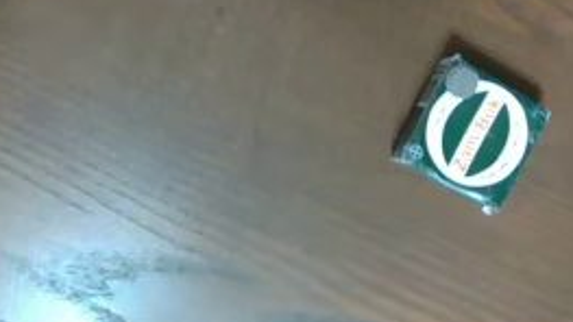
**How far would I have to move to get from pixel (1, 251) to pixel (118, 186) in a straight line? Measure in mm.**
~70mm

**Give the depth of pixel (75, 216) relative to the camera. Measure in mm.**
~386mm

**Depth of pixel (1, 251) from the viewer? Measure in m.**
~0.385m

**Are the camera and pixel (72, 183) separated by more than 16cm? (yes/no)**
yes

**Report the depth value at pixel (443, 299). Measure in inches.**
~16.0in

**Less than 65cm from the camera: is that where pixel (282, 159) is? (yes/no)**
yes

